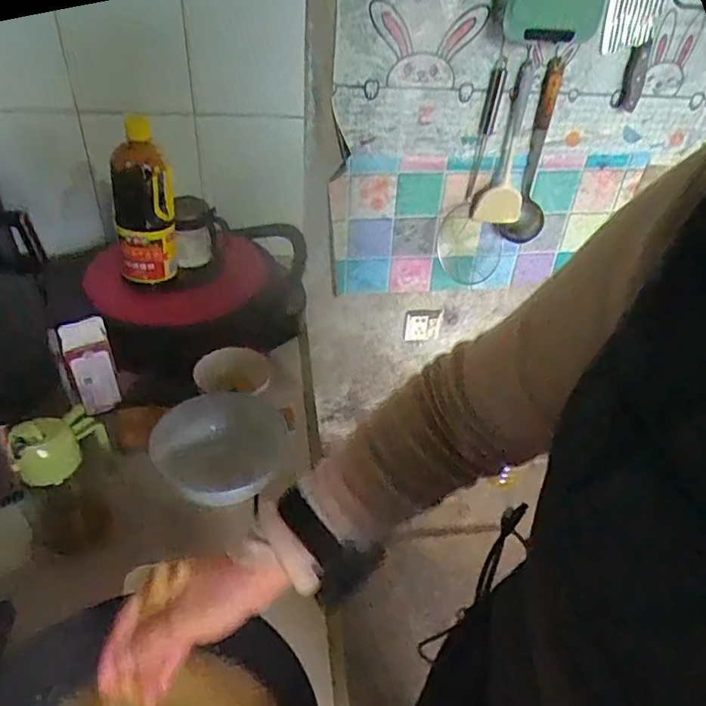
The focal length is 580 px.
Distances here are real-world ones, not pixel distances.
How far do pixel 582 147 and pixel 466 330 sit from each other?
481 mm

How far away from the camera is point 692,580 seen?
0.243m

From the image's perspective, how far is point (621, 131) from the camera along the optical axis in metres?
1.148

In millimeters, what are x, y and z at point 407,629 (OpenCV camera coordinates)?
(113, 579, 1211)

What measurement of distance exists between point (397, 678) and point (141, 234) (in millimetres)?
976

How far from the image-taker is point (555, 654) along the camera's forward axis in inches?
9.99

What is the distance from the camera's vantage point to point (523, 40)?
3.281ft

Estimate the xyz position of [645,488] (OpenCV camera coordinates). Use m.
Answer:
(0.130, 0.060, 0.256)

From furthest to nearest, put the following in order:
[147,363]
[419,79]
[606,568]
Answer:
[419,79]
[147,363]
[606,568]

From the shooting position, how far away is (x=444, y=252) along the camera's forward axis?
1.232 m

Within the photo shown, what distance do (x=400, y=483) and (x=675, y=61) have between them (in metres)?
1.079

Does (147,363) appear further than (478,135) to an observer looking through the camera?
No

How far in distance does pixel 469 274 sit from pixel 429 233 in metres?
0.139

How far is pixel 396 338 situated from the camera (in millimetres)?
1408

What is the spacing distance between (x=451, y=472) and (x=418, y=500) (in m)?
0.033

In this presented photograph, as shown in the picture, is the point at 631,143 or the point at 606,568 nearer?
the point at 606,568

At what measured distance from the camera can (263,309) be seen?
974 millimetres

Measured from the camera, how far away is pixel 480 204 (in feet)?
3.880

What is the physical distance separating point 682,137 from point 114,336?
3.761ft

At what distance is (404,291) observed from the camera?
4.232 feet

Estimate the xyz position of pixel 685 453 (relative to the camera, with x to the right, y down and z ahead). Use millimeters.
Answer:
(146, 44, 253)

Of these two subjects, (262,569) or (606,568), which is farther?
(262,569)

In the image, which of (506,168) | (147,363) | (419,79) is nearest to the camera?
(147,363)
